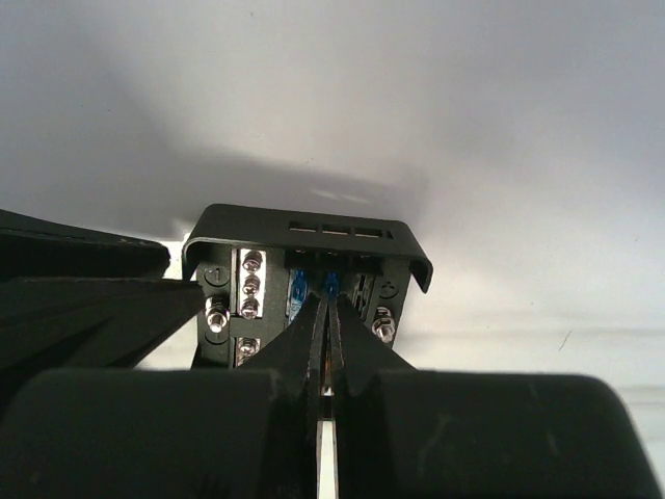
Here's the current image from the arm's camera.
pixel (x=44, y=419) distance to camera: 31 mm
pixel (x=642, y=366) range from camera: 233 mm
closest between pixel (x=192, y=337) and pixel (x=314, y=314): pixel (x=314, y=314)
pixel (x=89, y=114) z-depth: 148 mm
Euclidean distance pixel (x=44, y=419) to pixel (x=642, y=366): 289 mm
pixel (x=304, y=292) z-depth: 157 mm
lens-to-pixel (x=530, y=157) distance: 167 mm
